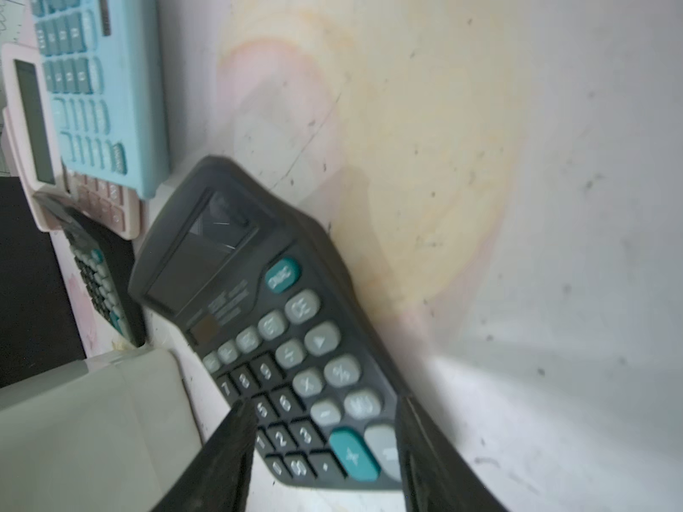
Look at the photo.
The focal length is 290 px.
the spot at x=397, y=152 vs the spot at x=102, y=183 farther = spot at x=102, y=183
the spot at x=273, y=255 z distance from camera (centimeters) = 11.3
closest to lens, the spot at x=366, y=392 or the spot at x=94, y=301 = spot at x=366, y=392
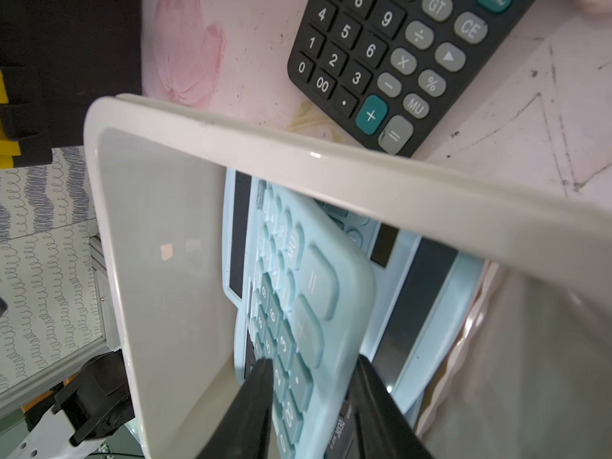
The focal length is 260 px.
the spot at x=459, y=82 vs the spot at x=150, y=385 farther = spot at x=150, y=385
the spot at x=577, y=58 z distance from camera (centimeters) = 13.2
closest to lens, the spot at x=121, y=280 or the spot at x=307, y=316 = spot at x=307, y=316
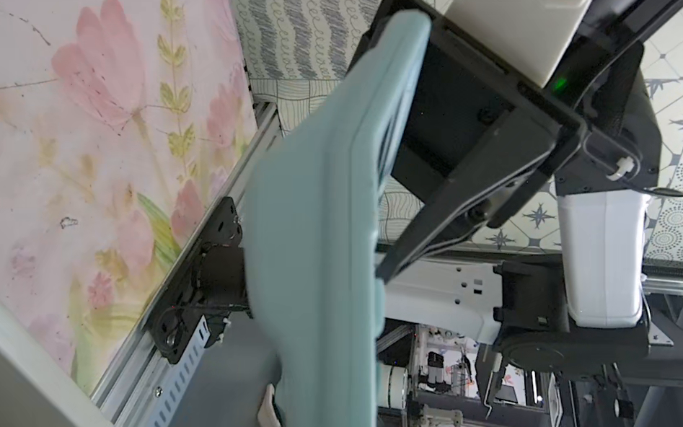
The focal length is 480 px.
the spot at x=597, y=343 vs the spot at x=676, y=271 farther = spot at x=676, y=271
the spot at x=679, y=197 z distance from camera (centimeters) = 74.4
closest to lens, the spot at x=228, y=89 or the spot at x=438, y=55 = spot at x=438, y=55
